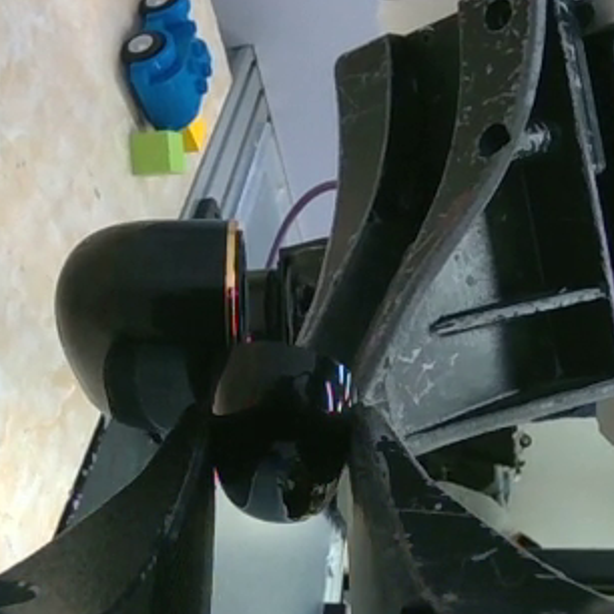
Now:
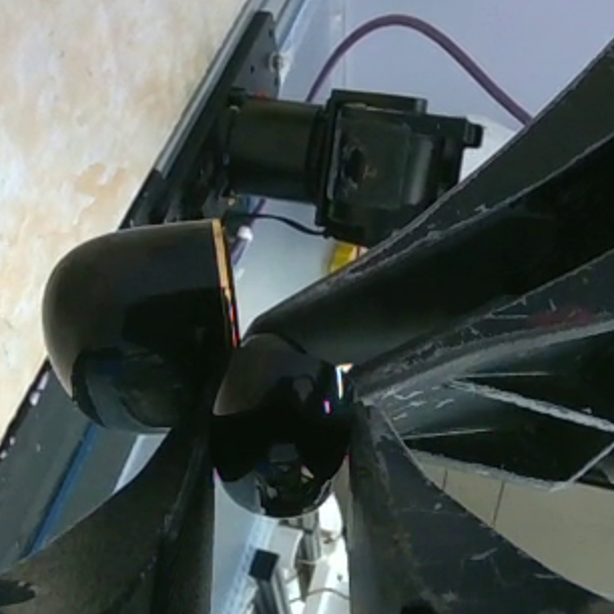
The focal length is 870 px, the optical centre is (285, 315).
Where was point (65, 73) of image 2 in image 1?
[27, 283]
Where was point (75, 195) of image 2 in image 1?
[54, 389]
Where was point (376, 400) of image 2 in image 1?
moved
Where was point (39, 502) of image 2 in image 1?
out of view
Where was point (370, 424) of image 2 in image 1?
on the gripper
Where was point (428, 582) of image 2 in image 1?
on the gripper
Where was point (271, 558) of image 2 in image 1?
out of view
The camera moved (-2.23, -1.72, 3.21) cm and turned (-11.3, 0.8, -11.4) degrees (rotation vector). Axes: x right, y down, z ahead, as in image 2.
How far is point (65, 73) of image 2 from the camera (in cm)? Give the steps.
Match in image 1: (27, 283)
Lens distortion: small
Without the rotation = (27, 283) rotated by (11.3, -0.8, 11.4) degrees = (34, 54)
Shift in x = 34 − 65 = -31 px
Pixels from centre = 34 − 285 = -251 px
Depth = (focal length × move right − pixels from centre × move ahead) ÷ shift = (870 × (-2.23) − (-251) × 3.21) ÷ (-31) = (-1940.1 − (-805.71)) ÷ (-31) = -1134.39 ÷ (-31) = 36.6 cm
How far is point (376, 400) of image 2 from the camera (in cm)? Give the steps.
Match in image 1: it moved, so can't triangulate
Estimated depth ≈ 17.2 cm
